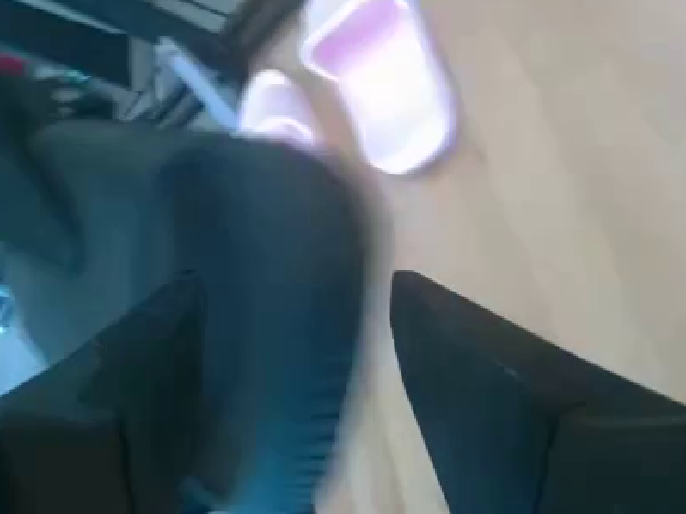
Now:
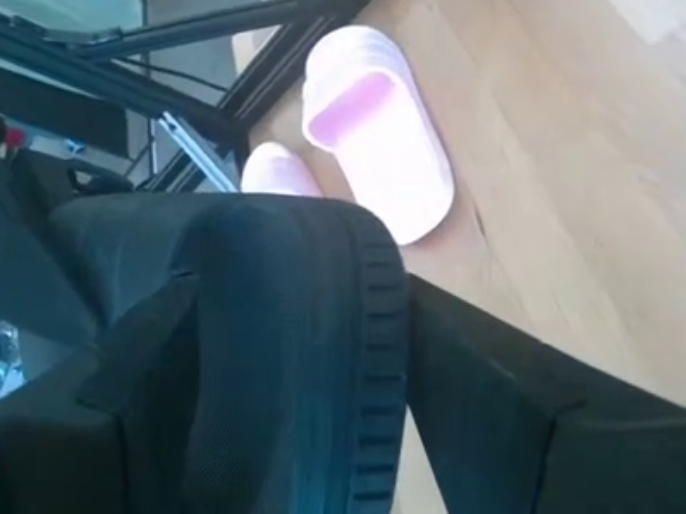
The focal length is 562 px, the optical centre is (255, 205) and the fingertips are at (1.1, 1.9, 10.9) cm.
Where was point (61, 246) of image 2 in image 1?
[40, 170]
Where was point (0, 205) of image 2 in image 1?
out of view
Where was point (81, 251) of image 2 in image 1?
[60, 175]
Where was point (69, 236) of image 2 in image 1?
[49, 160]
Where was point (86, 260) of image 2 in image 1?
[65, 184]
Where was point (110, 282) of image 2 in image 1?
[88, 205]
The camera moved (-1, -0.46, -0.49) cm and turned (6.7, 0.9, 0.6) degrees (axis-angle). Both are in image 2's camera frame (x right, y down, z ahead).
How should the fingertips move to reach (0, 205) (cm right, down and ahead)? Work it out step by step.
Match in image 1: out of view, so can't triangulate
Estimated depth ≈ 16.4 cm
Right of the camera = (x - centre x) · depth / focal length = (0 - 255) · 16.4 / 562 = -7.4 cm
Down from the camera = (y - centre y) · depth / focal length = (205 - 205) · 16.4 / 562 = 0.0 cm
Offset = (right, down, depth) - fingertips = (-7.4, 0.0, 16.4) - (1.1, 1.9, 10.9) = (-8.5, -1.9, 5.5) cm
If I closed now, would that point be between the fingertips? no
